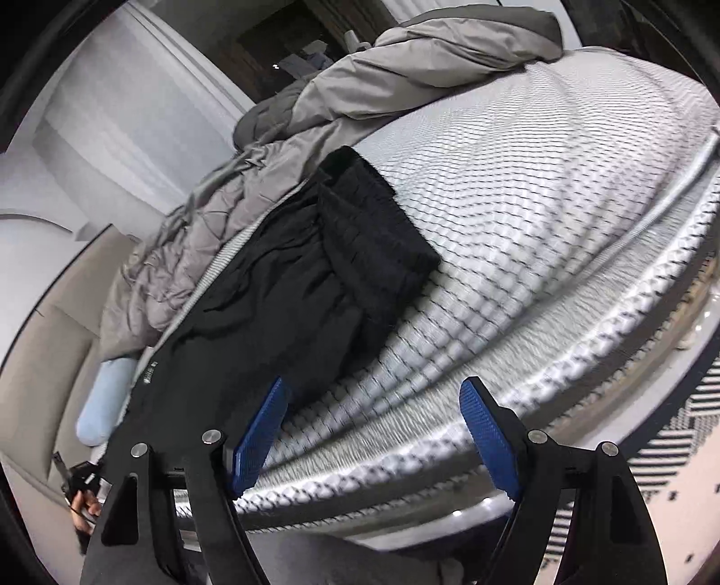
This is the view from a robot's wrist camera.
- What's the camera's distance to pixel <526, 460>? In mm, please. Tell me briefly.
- Pixel <526, 460> lies at roughly 60 millimeters from the camera.
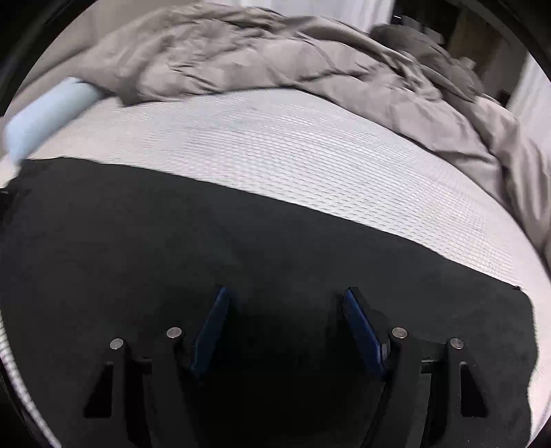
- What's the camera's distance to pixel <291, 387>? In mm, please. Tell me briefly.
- Pixel <291, 387> lies at roughly 85 millimeters from the camera.
